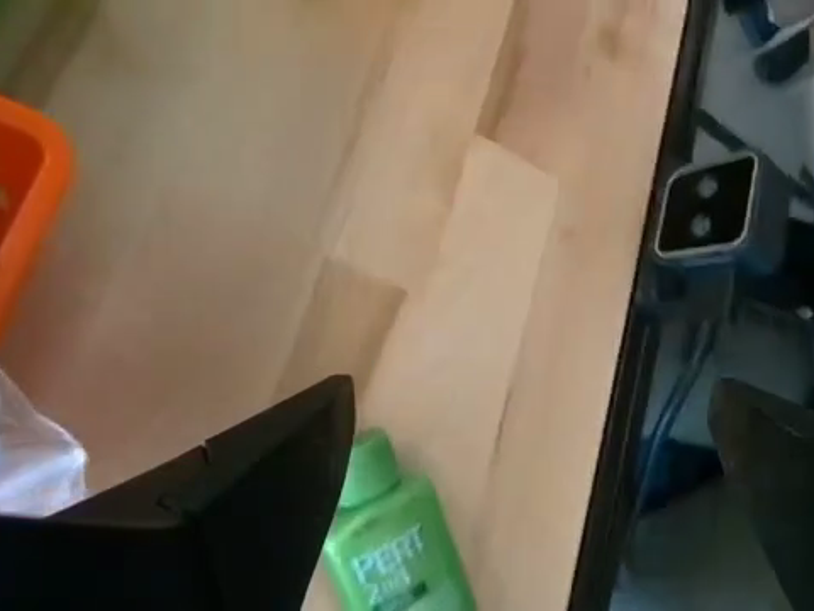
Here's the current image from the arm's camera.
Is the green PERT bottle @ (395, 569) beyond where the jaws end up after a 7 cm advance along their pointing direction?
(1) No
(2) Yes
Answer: (1) No
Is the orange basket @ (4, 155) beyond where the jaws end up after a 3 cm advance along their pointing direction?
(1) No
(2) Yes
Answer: (1) No
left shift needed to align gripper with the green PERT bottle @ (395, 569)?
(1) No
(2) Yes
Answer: (2) Yes
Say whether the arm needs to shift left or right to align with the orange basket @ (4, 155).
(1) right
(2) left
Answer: (2) left
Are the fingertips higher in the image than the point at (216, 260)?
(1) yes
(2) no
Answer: (2) no
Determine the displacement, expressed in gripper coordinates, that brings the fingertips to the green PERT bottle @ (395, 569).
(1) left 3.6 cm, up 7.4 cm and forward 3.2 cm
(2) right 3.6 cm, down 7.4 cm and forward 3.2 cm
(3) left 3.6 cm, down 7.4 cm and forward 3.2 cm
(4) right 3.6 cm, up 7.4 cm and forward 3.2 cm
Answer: (3) left 3.6 cm, down 7.4 cm and forward 3.2 cm
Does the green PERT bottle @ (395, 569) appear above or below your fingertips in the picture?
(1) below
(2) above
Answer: (1) below
